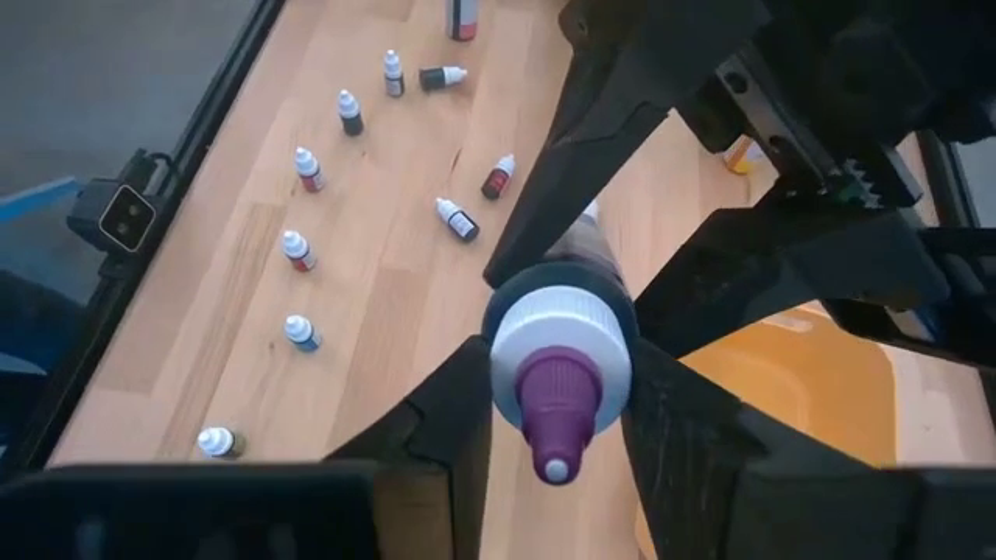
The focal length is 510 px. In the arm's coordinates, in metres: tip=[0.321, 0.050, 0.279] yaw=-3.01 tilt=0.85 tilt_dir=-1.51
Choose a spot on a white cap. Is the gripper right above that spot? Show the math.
White cap: at (522, 336)
Going straight down, the gripper lands at: (544, 363)
Error right in the picture ~ -0.007 m
Error up in the picture ~ -0.001 m
Picture right, in the arm's axes = (cos(yaw), sin(yaw)) = (cos(-3.01), sin(-3.01)) = (-0.991, -0.131)
Picture up, in the arm's axes = (-sin(yaw), cos(yaw)) = (0.131, -0.991)
Move = error right * picture right + error up * picture up = -0.007 * (-0.991, -0.131) + (-0.001) * (0.131, -0.991) = (0.007, 0.002) m
New position = tip + move = (0.321, 0.050) + (0.007, 0.002) = (0.328, 0.052) m
Distance to move = sqrt(0.007**2 + 0.002**2) = 0.007 m
Lined up (within 0.02 m)? 0.007 < 0.02, so yes
